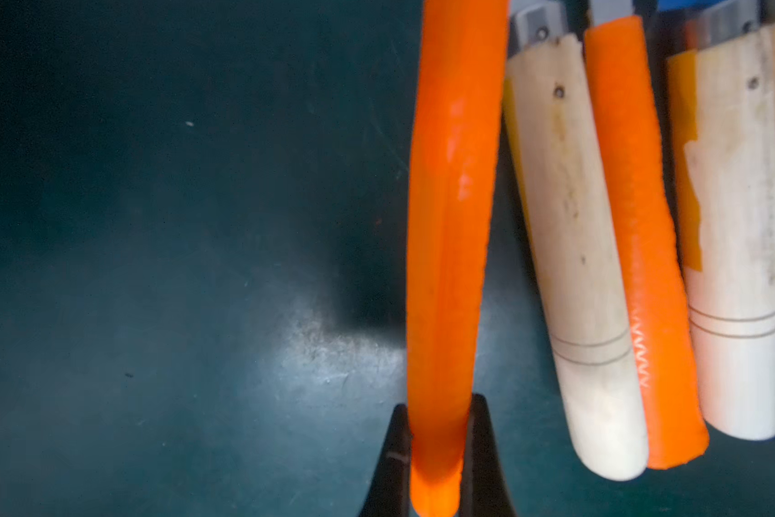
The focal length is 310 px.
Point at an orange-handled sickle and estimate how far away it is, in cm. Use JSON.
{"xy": [618, 72], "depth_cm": 8.1}
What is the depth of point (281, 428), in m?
0.12
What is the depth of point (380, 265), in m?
0.11
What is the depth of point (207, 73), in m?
0.09
